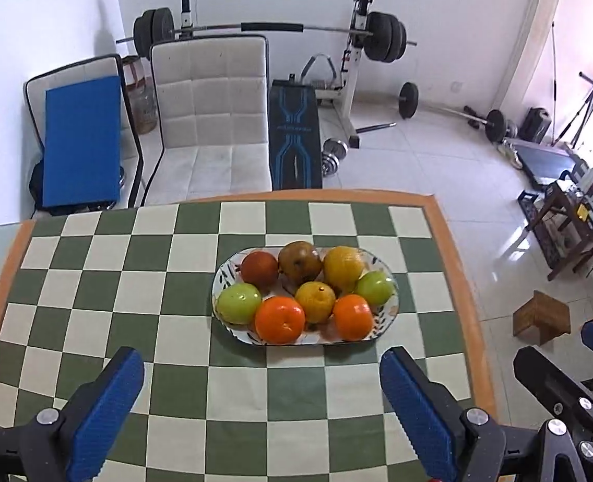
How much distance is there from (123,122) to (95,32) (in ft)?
2.92

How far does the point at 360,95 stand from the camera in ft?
7.64

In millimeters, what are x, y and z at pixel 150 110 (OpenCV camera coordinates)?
(-986, -924, 1924)

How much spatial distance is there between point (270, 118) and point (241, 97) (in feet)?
2.34

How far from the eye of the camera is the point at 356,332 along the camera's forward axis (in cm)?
40.2

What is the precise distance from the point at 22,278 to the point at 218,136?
34.07 inches

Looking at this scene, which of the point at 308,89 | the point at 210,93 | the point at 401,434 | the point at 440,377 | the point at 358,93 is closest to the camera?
the point at 401,434

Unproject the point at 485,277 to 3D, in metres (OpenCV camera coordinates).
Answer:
(0.999, 0.174, 1.464)

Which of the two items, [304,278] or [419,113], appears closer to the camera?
[304,278]

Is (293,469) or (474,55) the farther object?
(474,55)

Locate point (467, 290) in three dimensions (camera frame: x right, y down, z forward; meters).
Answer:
(0.315, 0.085, 0.520)

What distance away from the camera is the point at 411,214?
0.61 m

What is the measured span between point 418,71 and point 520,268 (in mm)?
1631

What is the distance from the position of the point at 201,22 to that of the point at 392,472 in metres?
2.33

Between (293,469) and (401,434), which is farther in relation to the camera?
(401,434)

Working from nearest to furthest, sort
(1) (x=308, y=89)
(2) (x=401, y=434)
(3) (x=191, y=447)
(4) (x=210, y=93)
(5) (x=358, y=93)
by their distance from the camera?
(3) (x=191, y=447)
(2) (x=401, y=434)
(4) (x=210, y=93)
(1) (x=308, y=89)
(5) (x=358, y=93)

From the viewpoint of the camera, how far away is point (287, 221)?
569 millimetres

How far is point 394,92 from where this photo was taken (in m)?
2.31

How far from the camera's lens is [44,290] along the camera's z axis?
42.9cm

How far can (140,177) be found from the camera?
1.06 metres

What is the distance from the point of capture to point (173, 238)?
0.52m

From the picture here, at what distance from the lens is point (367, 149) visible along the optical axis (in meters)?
1.96

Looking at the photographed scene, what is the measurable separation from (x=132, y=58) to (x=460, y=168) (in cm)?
226.0
